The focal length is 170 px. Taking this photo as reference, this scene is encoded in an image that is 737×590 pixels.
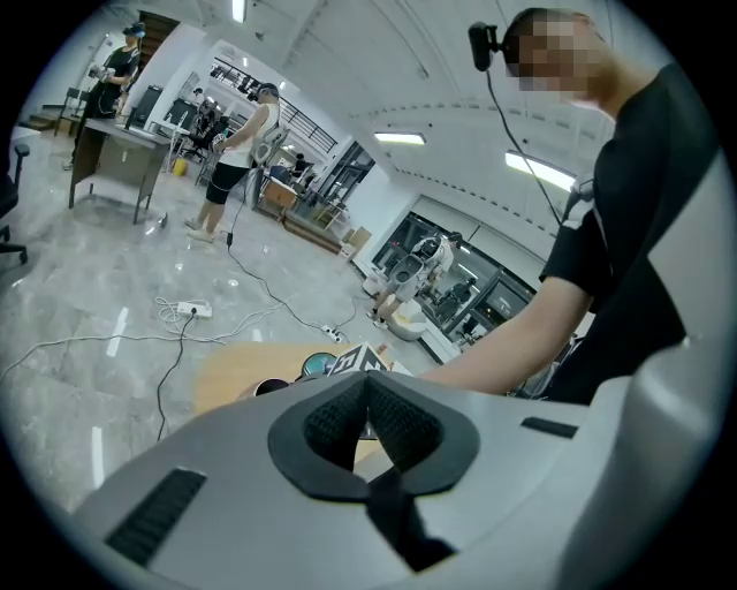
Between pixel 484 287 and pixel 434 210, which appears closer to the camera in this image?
pixel 484 287

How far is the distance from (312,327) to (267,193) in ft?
10.33

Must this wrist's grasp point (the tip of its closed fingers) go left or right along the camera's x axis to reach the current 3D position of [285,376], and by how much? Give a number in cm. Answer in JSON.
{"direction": "left", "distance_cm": 28.7}

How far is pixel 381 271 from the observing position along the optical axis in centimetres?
411.0

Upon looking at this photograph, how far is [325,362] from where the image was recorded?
0.37 meters

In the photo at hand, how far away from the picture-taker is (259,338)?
1101 millimetres

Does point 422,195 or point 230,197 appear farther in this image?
point 422,195

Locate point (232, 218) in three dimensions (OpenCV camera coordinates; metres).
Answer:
(-2.105, -1.124, 2.211)

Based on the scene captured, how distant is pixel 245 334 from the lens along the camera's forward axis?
104.5 cm

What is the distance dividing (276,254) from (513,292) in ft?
12.65

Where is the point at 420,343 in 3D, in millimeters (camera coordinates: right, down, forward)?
(987, 982, 3009)

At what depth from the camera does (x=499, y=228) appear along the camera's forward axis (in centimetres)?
257.8

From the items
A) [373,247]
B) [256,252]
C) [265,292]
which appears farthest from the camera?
[373,247]

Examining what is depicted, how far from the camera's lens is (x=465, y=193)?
3004 millimetres

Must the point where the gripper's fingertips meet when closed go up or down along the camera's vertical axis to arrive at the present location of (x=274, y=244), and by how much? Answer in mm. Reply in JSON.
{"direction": "up", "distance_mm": 756}

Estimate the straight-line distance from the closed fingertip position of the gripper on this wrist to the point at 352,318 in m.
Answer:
2.15

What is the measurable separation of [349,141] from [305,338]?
8.07 m

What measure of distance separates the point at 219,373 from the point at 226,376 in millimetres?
21

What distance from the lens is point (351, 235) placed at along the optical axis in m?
4.71

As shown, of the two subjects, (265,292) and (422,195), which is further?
(422,195)

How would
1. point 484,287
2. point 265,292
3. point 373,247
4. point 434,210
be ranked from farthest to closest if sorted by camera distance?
point 373,247 → point 434,210 → point 484,287 → point 265,292

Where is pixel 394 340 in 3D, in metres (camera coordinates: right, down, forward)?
(0.406, 0.739, 2.467)

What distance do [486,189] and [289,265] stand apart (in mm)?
3429

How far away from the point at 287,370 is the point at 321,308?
1424 mm

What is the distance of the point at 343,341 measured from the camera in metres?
1.72

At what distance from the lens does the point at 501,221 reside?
2556 mm

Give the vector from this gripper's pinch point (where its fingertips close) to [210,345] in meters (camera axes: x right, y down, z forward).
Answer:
(-0.930, 0.272, 0.686)
